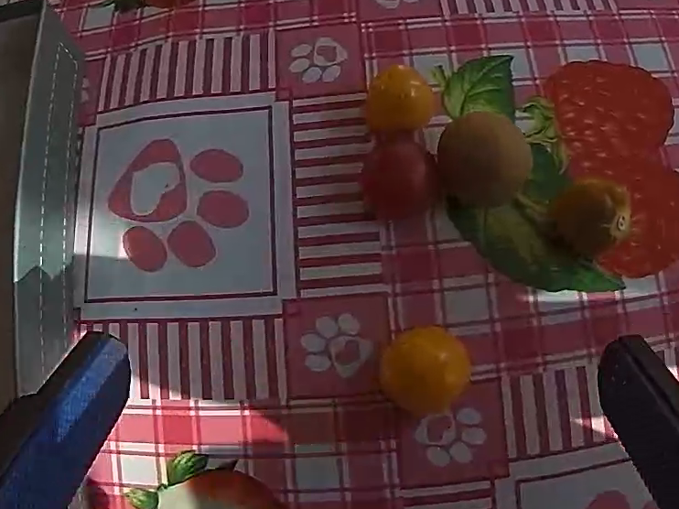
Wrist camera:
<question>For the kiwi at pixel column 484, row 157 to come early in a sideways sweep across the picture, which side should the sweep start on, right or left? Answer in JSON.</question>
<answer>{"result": "right"}</answer>
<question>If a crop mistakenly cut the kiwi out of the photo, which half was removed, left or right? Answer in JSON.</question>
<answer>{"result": "right"}</answer>
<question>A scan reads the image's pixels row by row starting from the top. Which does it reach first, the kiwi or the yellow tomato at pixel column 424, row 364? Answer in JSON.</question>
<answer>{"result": "the kiwi"}</answer>
